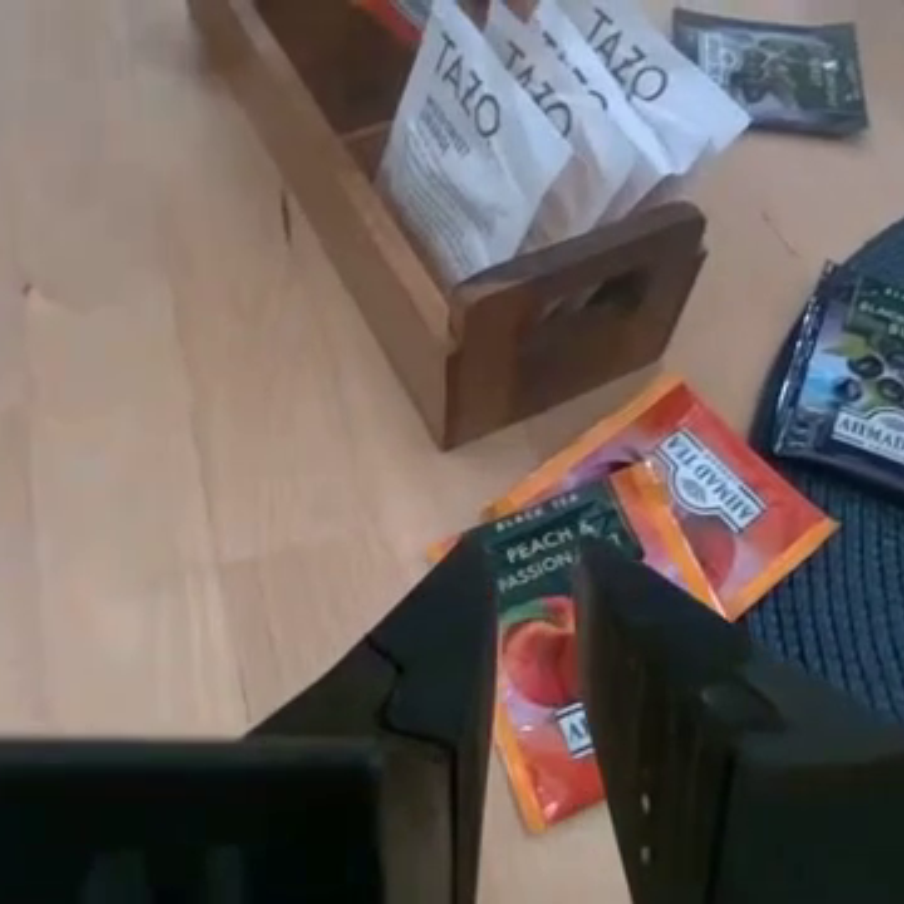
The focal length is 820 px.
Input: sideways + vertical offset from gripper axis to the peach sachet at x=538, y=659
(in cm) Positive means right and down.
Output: [0.8, 6.7]
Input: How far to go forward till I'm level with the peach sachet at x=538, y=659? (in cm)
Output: 7.8
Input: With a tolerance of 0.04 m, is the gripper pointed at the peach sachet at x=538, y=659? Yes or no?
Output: No.
